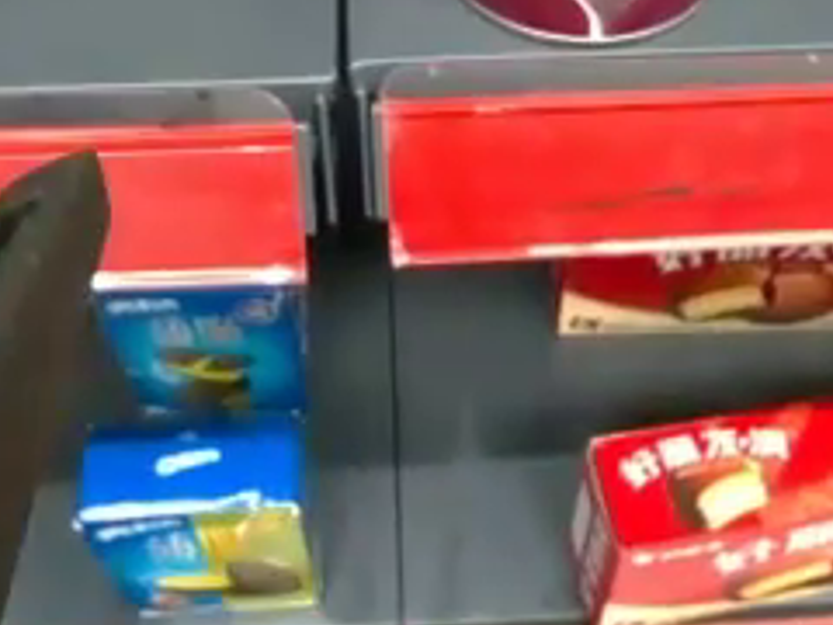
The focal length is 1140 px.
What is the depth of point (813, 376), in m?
0.629
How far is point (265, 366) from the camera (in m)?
0.569
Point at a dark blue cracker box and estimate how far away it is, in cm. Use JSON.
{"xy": [189, 491], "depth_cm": 46.9}
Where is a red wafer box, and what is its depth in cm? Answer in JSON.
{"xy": [744, 508], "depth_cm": 49.0}
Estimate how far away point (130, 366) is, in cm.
56.6
